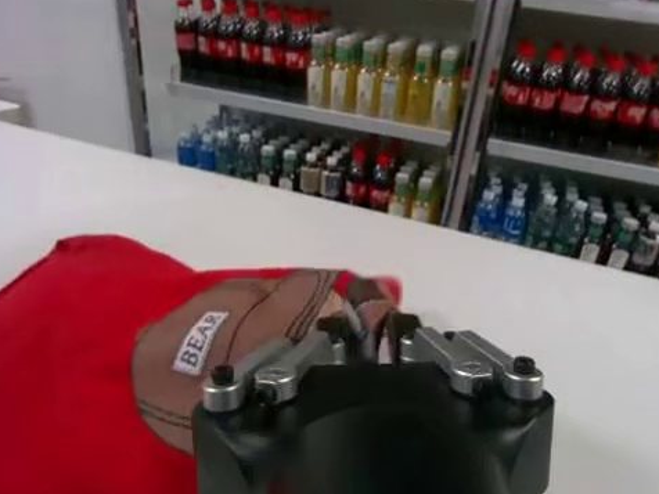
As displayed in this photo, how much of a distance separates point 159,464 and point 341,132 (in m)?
1.45

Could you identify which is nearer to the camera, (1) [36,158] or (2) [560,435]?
(2) [560,435]

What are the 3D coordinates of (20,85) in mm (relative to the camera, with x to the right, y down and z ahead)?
(-1534, -807, 2452)

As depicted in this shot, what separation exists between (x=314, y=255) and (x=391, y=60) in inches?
37.92

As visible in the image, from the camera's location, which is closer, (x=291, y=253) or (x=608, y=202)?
(x=291, y=253)

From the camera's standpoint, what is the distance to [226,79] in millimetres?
1416

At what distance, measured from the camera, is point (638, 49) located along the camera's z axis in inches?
48.32

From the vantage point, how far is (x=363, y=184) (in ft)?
4.48

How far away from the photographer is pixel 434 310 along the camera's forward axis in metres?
0.36

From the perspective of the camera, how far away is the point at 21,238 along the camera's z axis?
16.30 inches

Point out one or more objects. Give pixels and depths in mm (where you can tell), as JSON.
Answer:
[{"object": "shirt", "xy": [39, 368], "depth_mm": 283}, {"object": "word BEAR", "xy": [198, 343]}]

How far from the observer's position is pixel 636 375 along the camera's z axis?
30.2 centimetres

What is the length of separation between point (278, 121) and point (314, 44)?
0.41 metres

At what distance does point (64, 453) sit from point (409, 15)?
151.8 centimetres

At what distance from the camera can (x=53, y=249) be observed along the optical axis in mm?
398

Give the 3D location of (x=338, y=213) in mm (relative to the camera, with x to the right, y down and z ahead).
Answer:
(11, -36, 507)

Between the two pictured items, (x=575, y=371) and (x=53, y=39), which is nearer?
(x=575, y=371)

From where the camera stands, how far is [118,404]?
26.1 cm
